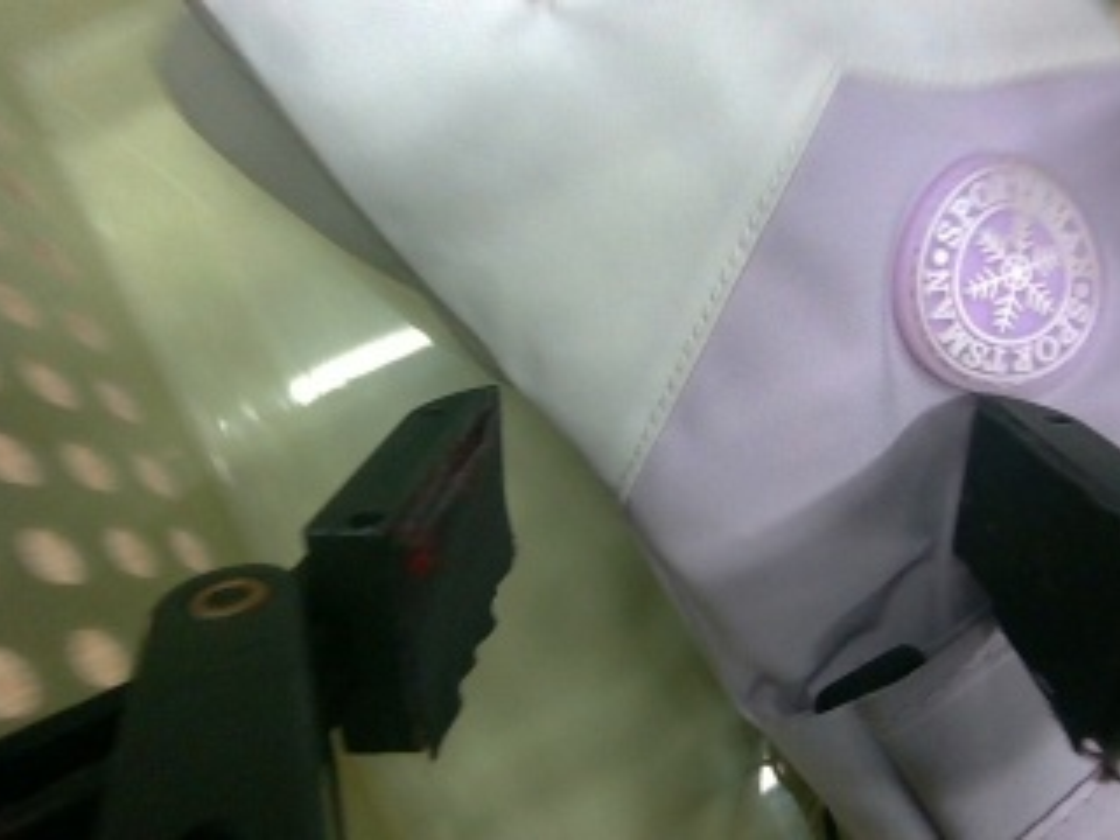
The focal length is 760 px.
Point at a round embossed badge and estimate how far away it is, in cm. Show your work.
Location: (995, 288)
Edge pixels: (997, 159), (997, 386)
Size in the image = 386 - 159 = 227 px
Actual size ≈ 2.5 cm
Depth = focal length · actual size / size in the image = 760 · 2.5 / 227 = 8.4 cm
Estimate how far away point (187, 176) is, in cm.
16.3
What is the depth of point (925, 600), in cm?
8.8
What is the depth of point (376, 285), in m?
0.165
